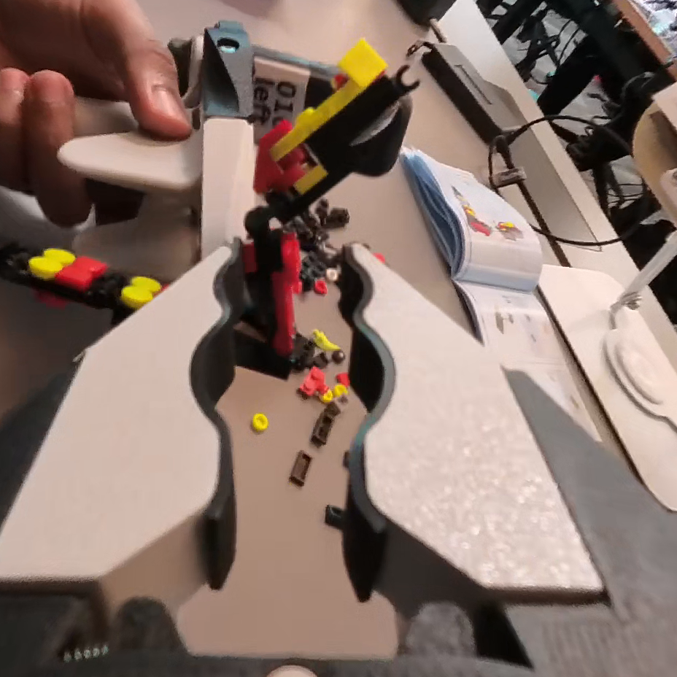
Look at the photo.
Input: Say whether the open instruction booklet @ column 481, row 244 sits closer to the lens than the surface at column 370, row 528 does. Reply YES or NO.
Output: NO
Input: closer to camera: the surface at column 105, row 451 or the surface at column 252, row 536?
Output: The surface at column 105, row 451 is in front.
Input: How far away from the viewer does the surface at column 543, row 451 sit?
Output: 82 mm, roughly.
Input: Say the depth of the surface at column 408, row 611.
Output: Estimated at 78 mm.
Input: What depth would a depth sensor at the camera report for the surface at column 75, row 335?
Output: Depth: 252 mm.
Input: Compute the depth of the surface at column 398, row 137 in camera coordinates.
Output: Roughly 276 mm from the viewpoint.
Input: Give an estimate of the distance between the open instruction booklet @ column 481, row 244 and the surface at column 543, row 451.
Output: Estimated: 398 mm.
